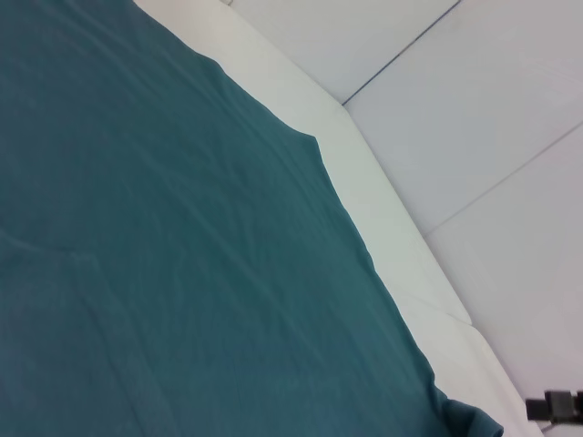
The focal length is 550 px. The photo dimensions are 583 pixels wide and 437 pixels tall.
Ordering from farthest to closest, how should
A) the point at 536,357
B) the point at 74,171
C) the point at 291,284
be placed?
1. the point at 536,357
2. the point at 291,284
3. the point at 74,171

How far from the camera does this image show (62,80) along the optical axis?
1.322 feet

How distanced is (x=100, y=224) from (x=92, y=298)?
0.059 m

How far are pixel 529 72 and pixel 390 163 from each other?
0.979ft

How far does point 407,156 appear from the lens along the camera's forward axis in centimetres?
111.4

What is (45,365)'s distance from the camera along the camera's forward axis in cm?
24.4

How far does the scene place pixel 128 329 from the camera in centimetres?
29.8

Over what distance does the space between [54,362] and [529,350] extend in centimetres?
80.8

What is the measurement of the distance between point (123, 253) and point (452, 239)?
78.5 centimetres

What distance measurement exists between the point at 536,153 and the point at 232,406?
80.7 cm

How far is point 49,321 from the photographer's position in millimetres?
261

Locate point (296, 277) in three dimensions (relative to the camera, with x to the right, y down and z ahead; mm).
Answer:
(10, 50, 499)

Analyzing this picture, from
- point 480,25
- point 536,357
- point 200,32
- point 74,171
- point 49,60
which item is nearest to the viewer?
point 74,171

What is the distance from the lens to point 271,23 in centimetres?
101.1

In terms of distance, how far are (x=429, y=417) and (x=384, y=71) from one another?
84.5 centimetres

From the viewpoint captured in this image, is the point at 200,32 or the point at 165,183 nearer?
the point at 165,183

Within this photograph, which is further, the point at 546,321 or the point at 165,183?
the point at 546,321

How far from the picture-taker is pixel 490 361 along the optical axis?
85.4cm

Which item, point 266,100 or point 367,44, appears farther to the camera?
point 367,44

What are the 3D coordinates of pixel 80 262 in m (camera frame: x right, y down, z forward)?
(-0.110, 0.022, 0.301)

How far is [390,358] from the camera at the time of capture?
54.8 cm

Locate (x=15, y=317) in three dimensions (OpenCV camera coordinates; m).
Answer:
(-0.119, 0.042, 0.248)

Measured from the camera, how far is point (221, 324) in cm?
36.6
